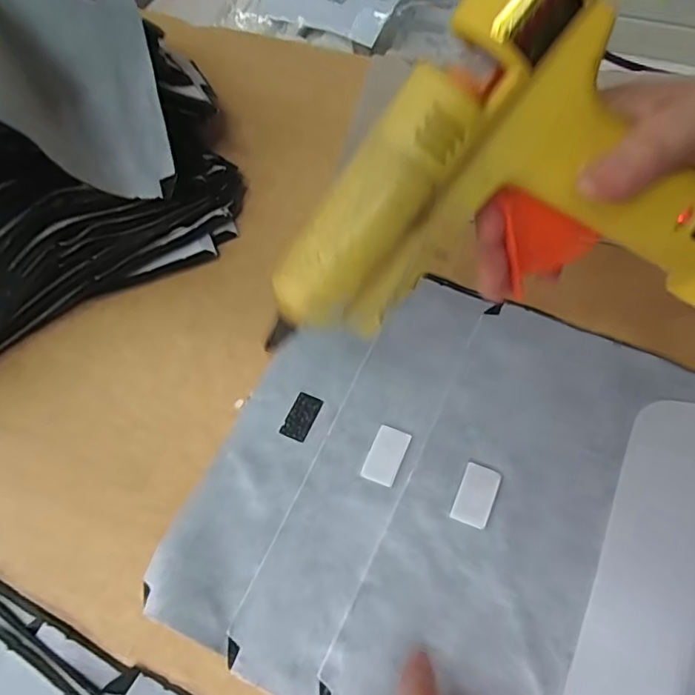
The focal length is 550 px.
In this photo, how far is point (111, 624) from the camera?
27.3 cm

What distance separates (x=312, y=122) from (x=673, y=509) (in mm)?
381

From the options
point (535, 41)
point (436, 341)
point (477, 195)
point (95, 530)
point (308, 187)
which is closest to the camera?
point (535, 41)

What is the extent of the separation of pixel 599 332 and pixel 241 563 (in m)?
0.255

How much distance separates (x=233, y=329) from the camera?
14.24 inches

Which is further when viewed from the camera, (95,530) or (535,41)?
(95,530)

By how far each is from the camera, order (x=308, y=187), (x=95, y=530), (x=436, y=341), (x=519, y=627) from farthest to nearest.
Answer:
(x=308, y=187) → (x=436, y=341) → (x=95, y=530) → (x=519, y=627)

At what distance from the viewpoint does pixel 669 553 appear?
27.5 centimetres

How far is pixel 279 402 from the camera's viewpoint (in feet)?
1.094

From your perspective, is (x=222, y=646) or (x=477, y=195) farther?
(x=222, y=646)

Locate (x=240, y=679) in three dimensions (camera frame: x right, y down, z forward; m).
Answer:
(-0.051, 0.157, 0.259)

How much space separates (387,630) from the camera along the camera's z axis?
0.870 feet

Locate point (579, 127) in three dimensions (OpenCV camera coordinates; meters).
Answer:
(0.088, -0.083, 0.206)

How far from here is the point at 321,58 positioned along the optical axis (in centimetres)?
49.5

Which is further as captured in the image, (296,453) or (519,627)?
(296,453)

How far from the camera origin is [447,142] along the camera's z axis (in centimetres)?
20.1

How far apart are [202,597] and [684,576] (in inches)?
9.43

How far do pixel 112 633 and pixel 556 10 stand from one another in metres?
0.328

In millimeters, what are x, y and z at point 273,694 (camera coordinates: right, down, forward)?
(-35, 163, 257)

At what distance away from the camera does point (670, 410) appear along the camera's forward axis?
12.27 inches

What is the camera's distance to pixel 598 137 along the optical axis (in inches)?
8.24

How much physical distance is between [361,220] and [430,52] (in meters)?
0.482

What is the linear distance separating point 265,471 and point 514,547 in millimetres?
141
